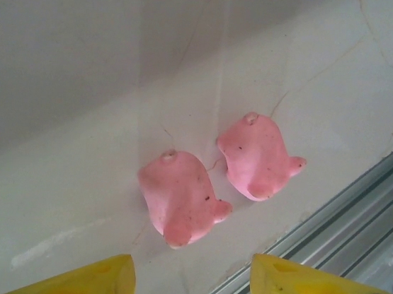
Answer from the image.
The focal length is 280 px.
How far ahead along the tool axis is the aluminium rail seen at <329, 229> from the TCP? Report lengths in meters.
0.094
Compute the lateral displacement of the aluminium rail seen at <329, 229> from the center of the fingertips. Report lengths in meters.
right: 0.102
